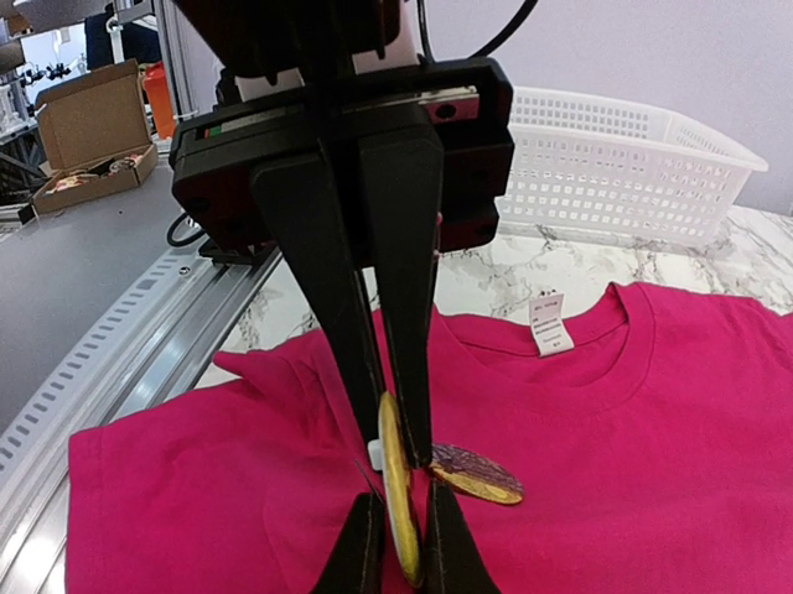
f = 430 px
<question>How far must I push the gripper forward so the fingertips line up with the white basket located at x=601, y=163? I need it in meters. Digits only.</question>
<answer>0.260</answer>
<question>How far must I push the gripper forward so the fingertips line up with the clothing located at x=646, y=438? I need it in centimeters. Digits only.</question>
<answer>7.8</answer>
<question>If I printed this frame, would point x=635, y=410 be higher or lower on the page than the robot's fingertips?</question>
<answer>higher</answer>
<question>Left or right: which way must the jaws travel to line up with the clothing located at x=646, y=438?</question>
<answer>right</answer>
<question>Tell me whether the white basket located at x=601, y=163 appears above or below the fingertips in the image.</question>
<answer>above</answer>
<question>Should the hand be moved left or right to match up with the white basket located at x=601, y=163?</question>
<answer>right</answer>
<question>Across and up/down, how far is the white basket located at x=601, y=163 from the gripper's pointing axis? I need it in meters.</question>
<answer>right by 0.175 / up by 0.049</answer>
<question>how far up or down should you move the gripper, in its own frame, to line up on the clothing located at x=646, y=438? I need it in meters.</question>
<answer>down by 0.068</answer>
